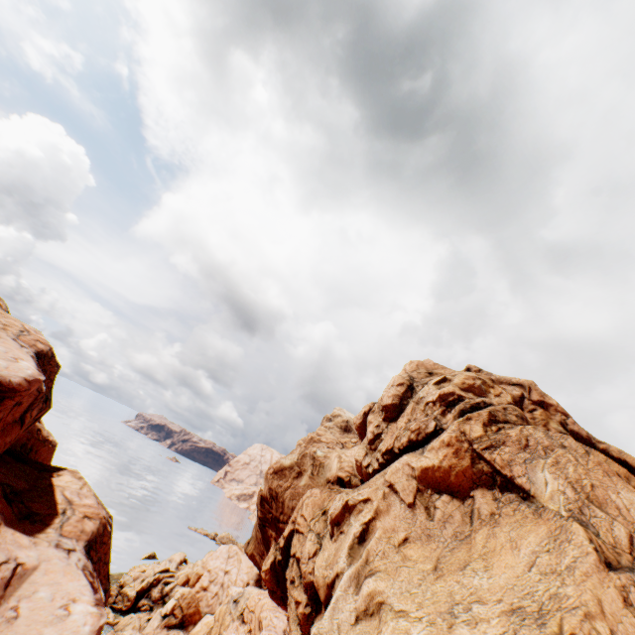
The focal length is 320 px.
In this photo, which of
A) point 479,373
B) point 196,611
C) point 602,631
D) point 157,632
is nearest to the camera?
point 602,631

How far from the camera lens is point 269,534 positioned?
35.3 metres

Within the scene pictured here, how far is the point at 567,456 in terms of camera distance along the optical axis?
20375 mm

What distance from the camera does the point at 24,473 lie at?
22000 millimetres

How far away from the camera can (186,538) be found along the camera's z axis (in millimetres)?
74062

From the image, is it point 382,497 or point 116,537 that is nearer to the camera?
point 382,497

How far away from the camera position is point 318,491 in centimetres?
2438

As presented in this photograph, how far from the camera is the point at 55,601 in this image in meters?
15.9

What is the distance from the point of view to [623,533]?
16.5 metres

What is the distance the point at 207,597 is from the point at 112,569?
59.8 feet

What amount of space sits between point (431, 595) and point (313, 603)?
801 centimetres

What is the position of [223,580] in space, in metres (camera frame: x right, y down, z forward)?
(-12.41, 34.87, 42.03)

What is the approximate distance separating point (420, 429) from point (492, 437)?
15.0 ft

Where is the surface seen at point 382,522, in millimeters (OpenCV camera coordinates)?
(3659, 11535, 17875)

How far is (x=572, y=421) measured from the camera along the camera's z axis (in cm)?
2747

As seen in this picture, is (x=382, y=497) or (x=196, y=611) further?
(x=196, y=611)

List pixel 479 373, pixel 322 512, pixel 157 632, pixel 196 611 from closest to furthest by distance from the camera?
pixel 322 512
pixel 479 373
pixel 157 632
pixel 196 611

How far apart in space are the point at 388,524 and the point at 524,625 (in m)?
6.72

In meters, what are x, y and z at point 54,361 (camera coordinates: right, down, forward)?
(-23.68, 3.97, 28.55)

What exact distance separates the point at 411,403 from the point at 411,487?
6.98 meters

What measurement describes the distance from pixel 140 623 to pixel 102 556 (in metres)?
25.3

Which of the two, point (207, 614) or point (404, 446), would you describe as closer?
point (404, 446)

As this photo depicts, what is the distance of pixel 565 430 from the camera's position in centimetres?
2658
